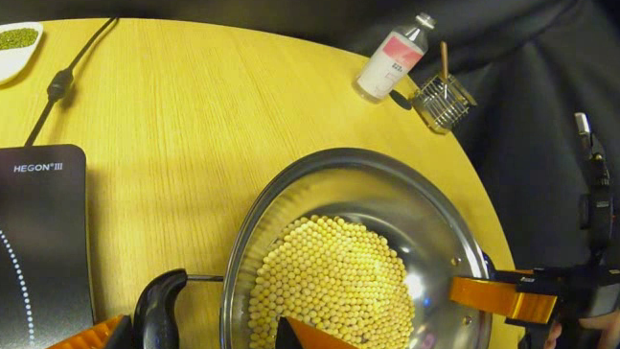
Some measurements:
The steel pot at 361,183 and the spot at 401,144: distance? about 23.3 cm
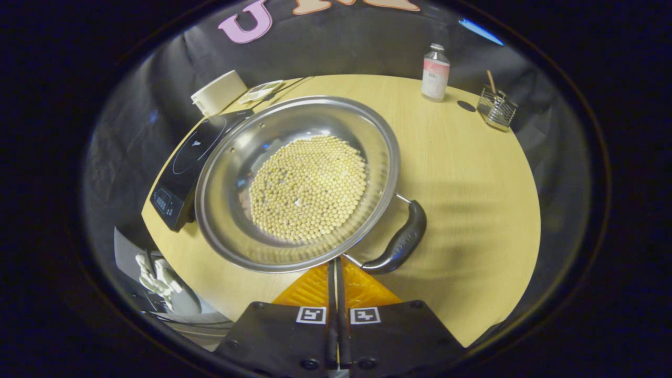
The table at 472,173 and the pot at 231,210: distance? about 38.4 cm
